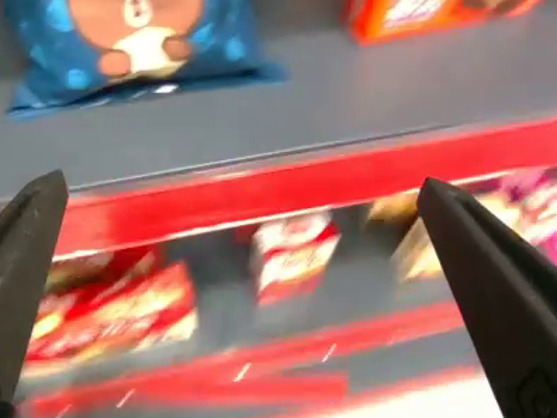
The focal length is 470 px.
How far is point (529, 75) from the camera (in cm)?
38.4
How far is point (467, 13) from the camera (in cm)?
41.5
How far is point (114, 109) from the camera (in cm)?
36.0
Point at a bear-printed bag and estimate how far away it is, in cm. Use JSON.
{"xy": [132, 19], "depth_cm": 30.7}
